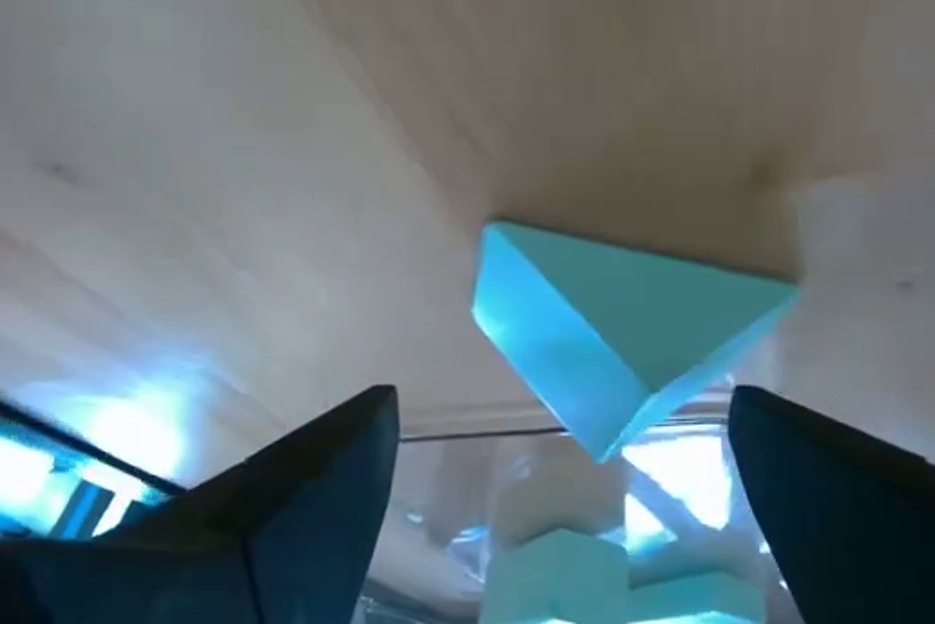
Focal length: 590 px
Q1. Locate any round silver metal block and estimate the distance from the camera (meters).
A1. Not in view

